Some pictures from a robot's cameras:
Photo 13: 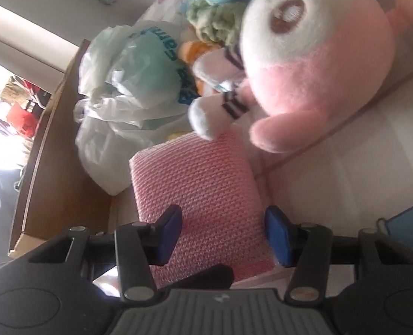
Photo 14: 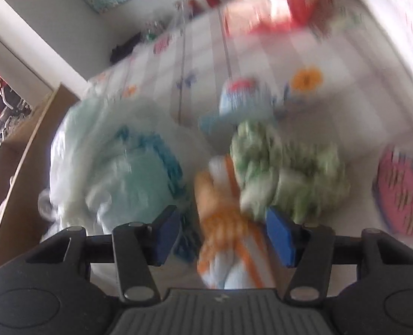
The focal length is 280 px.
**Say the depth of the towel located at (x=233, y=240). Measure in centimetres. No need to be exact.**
It's 18 cm away.

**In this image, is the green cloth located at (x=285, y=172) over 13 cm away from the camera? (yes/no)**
yes

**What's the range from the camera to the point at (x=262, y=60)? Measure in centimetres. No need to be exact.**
32 cm from the camera.

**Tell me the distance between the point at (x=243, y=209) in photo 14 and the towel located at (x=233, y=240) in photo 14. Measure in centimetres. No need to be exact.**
Roughly 2 cm in a straight line.

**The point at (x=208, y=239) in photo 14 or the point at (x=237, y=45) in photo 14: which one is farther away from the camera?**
The point at (x=237, y=45) in photo 14, it's more distant.

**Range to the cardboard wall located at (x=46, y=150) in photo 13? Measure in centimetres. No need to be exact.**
33 cm.

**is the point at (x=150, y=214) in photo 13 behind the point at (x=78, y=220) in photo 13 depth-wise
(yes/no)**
no

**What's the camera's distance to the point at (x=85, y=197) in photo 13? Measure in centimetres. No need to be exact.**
Maybe 35 cm.

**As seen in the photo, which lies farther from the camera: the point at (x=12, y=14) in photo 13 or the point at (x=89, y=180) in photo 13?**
I think the point at (x=12, y=14) in photo 13.

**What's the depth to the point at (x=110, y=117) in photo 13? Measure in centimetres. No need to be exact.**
It's roughly 25 cm from the lens.

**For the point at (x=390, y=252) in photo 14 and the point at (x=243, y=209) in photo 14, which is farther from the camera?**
The point at (x=243, y=209) in photo 14.

